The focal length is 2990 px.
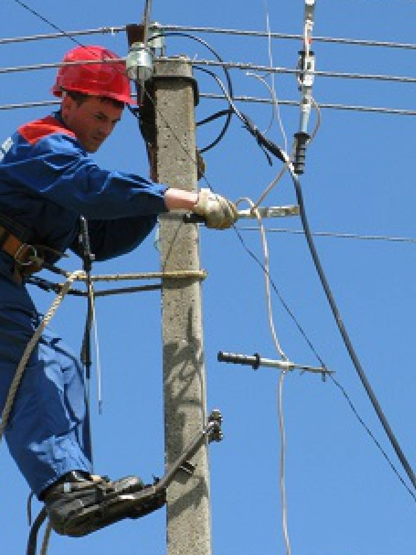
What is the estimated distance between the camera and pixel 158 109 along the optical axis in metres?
12.2

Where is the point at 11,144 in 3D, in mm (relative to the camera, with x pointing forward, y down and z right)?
(11313, -502, -742)

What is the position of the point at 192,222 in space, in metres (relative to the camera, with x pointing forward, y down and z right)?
(11.30, -0.21, -0.06)

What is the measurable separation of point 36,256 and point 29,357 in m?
0.48

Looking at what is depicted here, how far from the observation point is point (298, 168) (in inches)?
473

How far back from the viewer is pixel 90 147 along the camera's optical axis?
1182cm

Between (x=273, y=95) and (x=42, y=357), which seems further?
(x=273, y=95)

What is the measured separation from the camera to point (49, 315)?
11249 mm

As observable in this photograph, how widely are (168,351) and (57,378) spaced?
614 mm

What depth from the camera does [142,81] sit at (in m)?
11.9

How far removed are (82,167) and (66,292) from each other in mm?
819

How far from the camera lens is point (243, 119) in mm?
12801

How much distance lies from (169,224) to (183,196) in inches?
36.6

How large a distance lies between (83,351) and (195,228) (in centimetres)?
66

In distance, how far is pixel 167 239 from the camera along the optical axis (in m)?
11.9

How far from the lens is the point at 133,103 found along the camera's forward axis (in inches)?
478

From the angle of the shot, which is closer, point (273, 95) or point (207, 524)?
point (207, 524)

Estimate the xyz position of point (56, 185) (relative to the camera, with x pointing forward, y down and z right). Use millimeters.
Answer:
(10951, -337, -553)

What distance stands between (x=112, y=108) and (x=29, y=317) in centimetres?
102

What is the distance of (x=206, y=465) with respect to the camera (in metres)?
11.4

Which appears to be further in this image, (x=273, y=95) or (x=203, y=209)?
(x=273, y=95)
